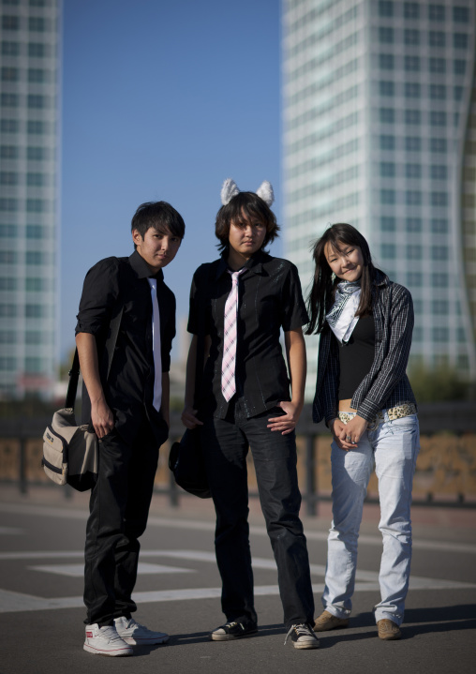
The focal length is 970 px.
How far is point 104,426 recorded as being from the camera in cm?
452

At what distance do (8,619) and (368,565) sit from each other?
3.80 meters

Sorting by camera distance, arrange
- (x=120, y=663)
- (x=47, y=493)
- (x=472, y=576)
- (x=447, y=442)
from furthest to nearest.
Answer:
(x=47, y=493) > (x=447, y=442) > (x=472, y=576) > (x=120, y=663)

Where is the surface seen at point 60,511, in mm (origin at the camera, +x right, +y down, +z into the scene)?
(-3046, 2989, 16562)

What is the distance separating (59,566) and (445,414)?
18.1ft

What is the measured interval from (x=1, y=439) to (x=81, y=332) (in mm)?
17727

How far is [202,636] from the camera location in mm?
5000

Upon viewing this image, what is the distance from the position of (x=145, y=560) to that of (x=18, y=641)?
4247mm

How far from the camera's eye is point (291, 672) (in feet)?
13.4

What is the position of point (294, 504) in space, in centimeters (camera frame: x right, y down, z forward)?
(27, 81, 466)

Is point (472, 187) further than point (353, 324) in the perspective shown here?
Yes

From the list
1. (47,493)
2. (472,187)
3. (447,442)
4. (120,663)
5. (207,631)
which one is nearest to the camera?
(120,663)

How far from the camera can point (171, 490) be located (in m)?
16.3

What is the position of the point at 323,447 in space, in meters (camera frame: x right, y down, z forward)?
(1.18, 1.53, 13.34)

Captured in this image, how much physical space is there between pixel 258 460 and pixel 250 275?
36.5 inches

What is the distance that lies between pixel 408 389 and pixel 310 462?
28.2 ft

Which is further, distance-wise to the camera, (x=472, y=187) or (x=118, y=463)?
(x=472, y=187)

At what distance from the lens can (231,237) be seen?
193 inches

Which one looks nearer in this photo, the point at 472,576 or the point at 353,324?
the point at 353,324

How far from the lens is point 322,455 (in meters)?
13.4

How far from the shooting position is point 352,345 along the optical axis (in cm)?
509

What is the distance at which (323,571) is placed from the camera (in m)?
8.10

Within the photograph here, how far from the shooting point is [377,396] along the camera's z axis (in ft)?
15.9
